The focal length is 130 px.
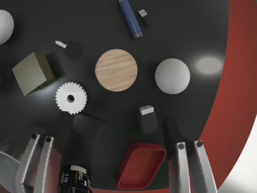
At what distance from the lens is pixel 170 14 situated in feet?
0.65

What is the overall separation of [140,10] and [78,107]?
190 millimetres

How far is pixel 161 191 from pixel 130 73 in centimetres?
215.4

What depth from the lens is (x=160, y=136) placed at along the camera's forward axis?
0.792ft

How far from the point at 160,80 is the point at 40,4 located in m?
0.23

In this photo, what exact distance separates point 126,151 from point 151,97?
0.375 ft

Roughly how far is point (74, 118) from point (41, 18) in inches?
6.78

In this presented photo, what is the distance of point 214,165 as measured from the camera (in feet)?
6.26

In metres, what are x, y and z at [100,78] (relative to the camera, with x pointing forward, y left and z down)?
(0.138, 0.031, -0.020)

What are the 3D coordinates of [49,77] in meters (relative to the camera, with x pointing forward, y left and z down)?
(0.142, 0.105, -0.024)

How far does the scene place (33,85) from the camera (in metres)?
0.12

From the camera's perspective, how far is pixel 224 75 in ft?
4.73

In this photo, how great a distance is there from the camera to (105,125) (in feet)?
0.65

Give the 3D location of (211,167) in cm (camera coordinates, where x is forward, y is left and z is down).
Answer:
(188.9, -167.3, 148.0)

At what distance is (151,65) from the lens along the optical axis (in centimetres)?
20.6

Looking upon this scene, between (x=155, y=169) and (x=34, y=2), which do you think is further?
(x=155, y=169)

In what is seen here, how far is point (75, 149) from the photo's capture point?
7.79 inches

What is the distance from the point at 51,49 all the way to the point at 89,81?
0.260 feet

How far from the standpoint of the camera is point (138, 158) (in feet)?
0.77
